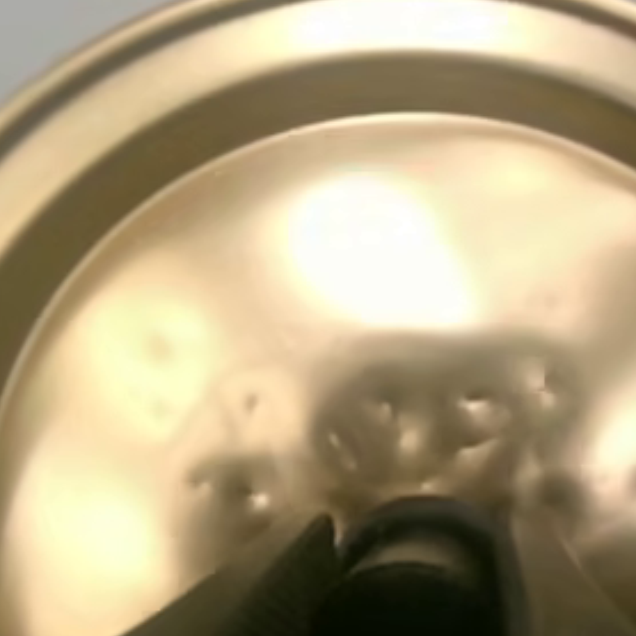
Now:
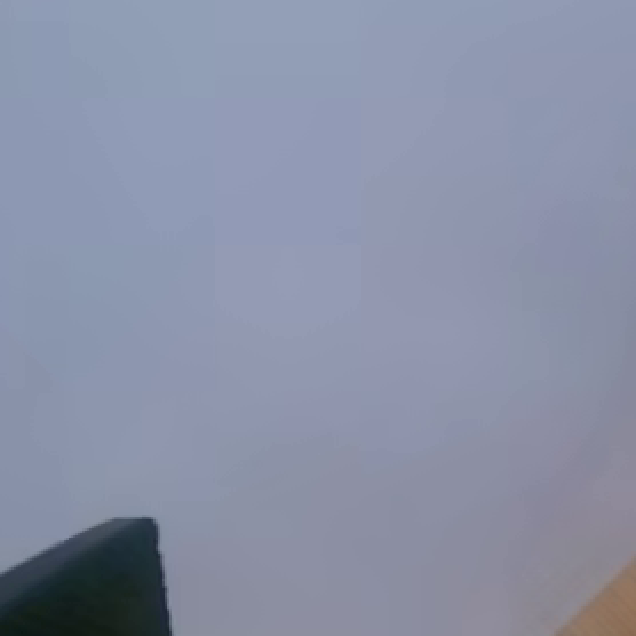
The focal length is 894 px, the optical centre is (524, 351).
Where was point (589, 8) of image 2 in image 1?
out of view
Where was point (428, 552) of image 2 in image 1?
hidden
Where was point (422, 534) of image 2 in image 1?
hidden
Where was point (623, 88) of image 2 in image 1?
out of view
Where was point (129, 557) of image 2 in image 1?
on the gripper
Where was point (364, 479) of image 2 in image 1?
hidden
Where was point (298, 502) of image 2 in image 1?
hidden
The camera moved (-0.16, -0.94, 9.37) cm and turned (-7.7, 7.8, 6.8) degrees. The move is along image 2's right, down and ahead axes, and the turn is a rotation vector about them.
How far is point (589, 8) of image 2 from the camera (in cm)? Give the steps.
In image 1: out of view, so can't triangulate
Estimated depth ≈ 30.1 cm
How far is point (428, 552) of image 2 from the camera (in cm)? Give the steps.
In image 1: hidden, so can't triangulate
Estimated depth ≈ 42.1 cm
